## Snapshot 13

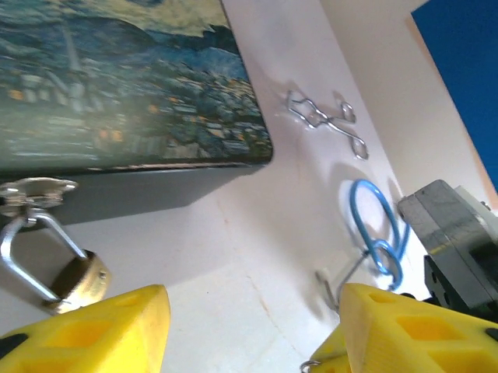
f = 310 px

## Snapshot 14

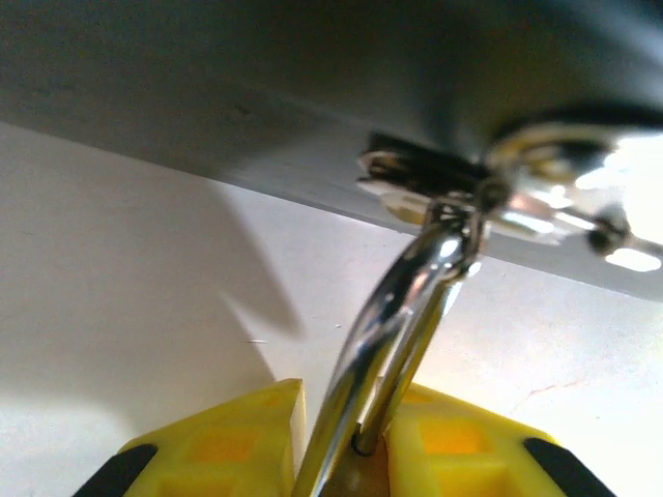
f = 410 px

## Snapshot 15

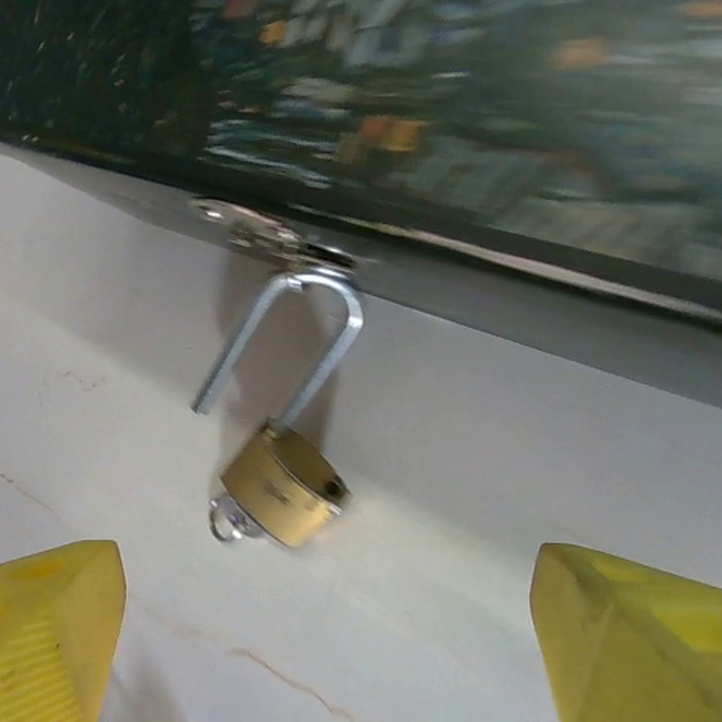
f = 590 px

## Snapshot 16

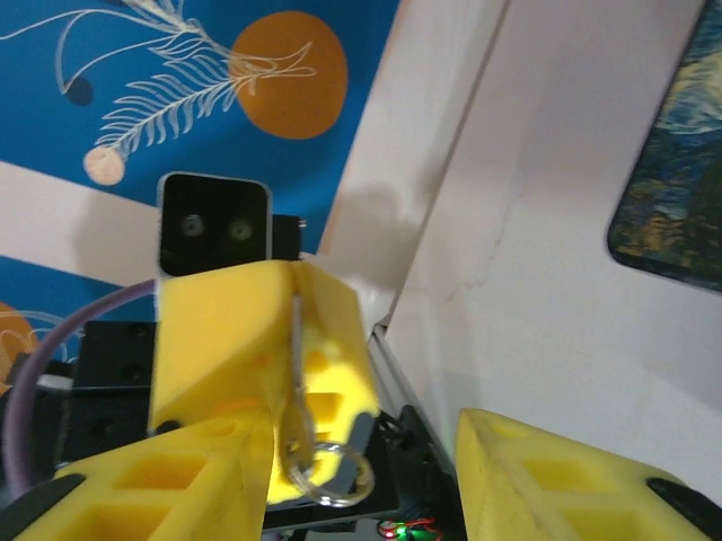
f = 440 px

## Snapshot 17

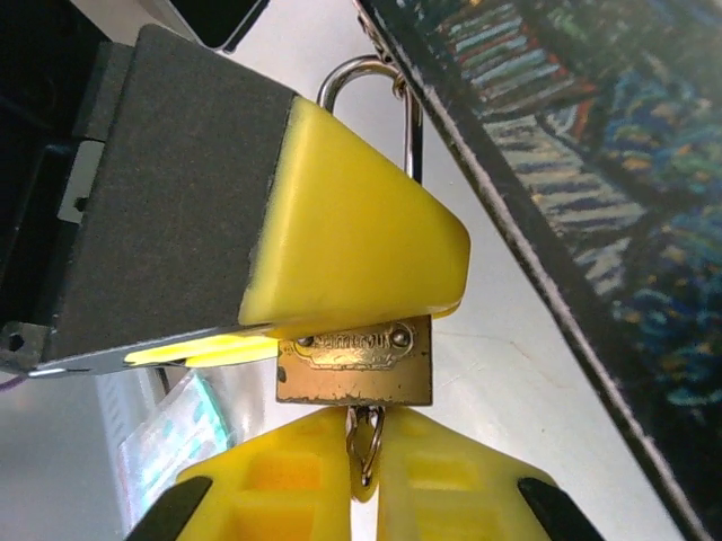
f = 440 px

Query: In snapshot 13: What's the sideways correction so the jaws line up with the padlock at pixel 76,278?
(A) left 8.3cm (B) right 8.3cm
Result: A
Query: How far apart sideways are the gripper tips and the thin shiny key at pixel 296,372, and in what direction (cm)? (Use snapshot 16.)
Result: Left 1.3cm.
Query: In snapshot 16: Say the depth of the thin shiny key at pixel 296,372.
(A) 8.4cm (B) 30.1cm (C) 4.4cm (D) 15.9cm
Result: A
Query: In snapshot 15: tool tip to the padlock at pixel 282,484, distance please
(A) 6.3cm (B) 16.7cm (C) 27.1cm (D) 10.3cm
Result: A
